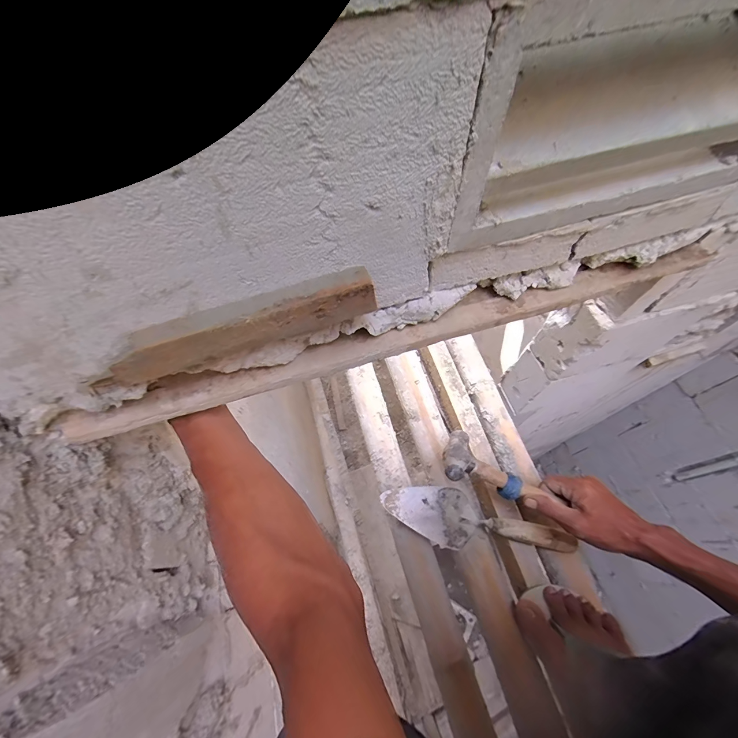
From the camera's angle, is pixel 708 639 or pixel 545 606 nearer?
pixel 708 639

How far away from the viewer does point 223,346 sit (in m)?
0.267

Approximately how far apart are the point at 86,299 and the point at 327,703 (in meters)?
0.283

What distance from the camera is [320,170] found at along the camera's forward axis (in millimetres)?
190

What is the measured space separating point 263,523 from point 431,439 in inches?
13.93

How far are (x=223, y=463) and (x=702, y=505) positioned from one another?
1.498m

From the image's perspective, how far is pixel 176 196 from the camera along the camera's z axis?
18.1cm

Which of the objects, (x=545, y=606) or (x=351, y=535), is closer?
(x=545, y=606)

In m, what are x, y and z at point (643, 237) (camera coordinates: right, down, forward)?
(0.283, -0.135, 0.336)

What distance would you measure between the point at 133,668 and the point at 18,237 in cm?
40.9

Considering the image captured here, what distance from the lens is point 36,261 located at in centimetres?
18.9

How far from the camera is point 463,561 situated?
505mm

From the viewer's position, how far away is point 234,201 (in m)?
0.192

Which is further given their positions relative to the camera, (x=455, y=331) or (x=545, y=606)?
(x=545, y=606)

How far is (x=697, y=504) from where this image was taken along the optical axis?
1087 millimetres

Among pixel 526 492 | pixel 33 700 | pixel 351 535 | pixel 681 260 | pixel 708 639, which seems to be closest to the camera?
pixel 708 639

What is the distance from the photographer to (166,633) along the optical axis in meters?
0.392

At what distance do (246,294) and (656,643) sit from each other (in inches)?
85.05

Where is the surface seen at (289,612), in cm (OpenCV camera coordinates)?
(-5.7, 17.4, 23.2)

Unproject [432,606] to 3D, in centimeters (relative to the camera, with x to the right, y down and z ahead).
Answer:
(9.5, 35.2, 48.3)

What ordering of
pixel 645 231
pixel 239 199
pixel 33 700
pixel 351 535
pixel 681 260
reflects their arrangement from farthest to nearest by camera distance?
pixel 351 535, pixel 681 260, pixel 645 231, pixel 33 700, pixel 239 199

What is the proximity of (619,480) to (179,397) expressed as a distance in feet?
5.674

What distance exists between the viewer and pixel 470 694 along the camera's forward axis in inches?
17.35
